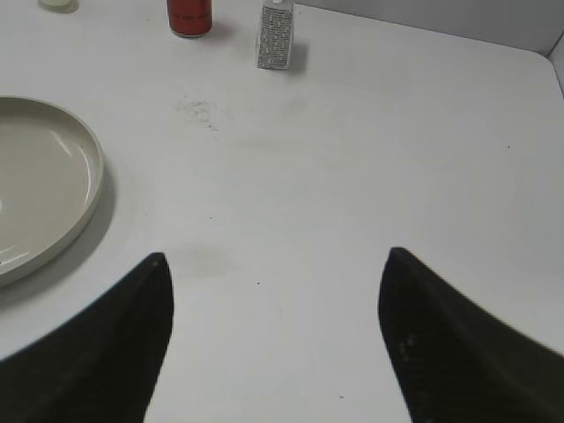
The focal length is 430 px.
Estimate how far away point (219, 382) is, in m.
0.313
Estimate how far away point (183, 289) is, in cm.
35.8
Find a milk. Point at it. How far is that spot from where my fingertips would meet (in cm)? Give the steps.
Where the fingertips would meet: pixel (279, 286), depth ≈ 12.1 cm
Milk: pixel (275, 37), depth ≈ 51.9 cm
Ahead = object depth − fingertip depth = 51.9 − 12.1 = 39.8 cm
Right of the fingertips ≈ -0.9 cm
Down from the fingertips ≈ -21.4 cm
Straight-line distance = √(ahead² + right² + down²) = √(39.8² + (-0.9)² + (-21.4)²) = 45.2 cm
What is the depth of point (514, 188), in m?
0.432
